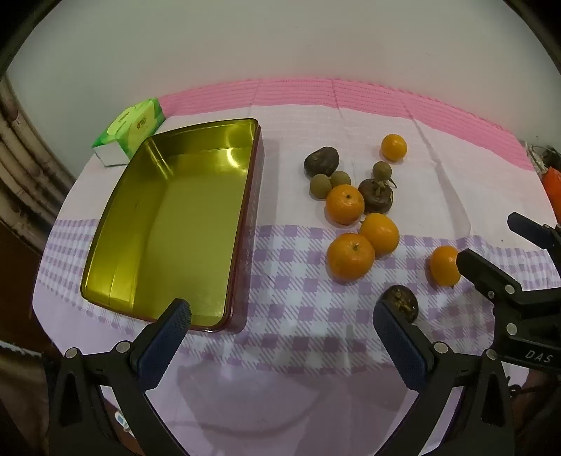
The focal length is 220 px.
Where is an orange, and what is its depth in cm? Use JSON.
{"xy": [351, 254], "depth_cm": 17.3}
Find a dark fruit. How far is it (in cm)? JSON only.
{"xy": [324, 160], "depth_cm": 22.5}
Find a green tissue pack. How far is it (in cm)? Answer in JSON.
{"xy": [115, 146], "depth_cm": 27.0}
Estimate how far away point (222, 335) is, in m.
0.17
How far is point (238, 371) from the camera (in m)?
0.16
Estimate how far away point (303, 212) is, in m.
0.23
